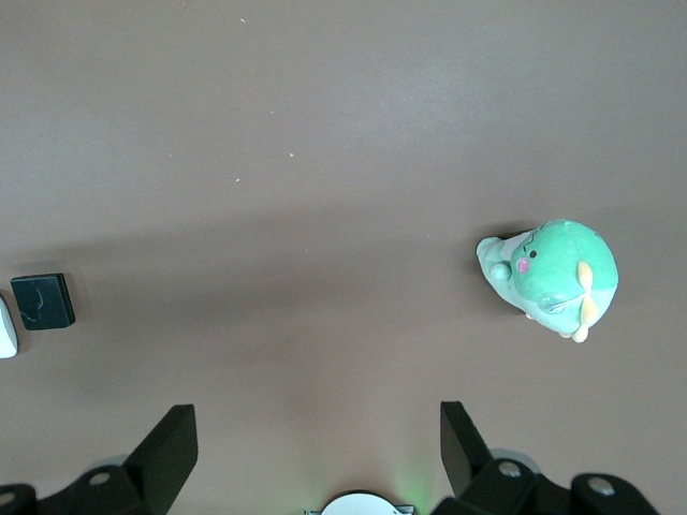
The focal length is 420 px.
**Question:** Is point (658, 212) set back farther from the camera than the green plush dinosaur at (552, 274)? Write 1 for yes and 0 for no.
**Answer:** 1

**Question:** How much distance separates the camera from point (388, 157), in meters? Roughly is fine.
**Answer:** 0.56 meters.

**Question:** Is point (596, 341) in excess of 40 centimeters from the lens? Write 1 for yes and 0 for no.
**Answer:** 1

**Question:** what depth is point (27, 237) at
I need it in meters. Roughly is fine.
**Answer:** 0.61 meters.

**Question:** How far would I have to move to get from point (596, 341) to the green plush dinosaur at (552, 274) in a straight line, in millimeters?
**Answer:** 278 millimeters.

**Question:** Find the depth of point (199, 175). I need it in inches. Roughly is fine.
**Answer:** 23 inches.

